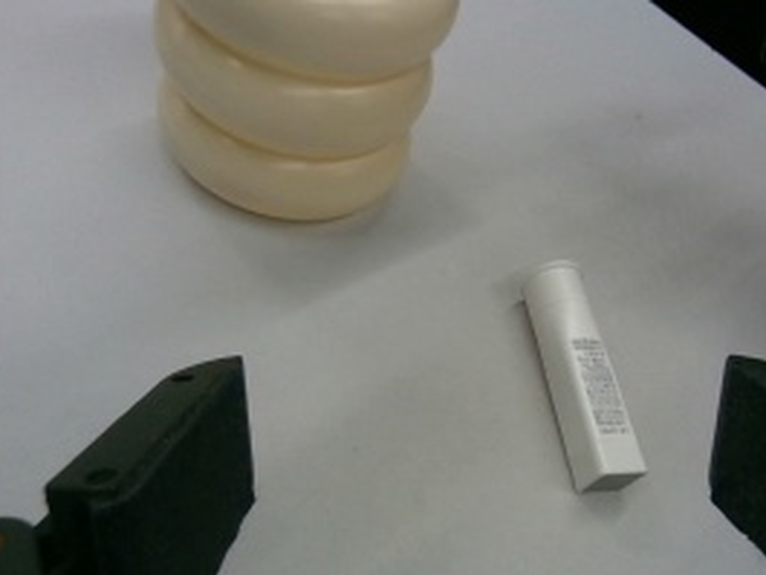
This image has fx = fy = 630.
Is the tube small enough across to fit a 1 cm opening?
Answer:
no
How far is the tube near (x=582, y=371) away from the cup near (x=299, y=102)?
Answer:
13.5 cm
What distance is the tube from the camera at?
Answer:
22.9 cm
Longest visible extent of the tube?
Answer:
9.2 cm
The cup is how far from the camera?
Answer:
20.7 cm
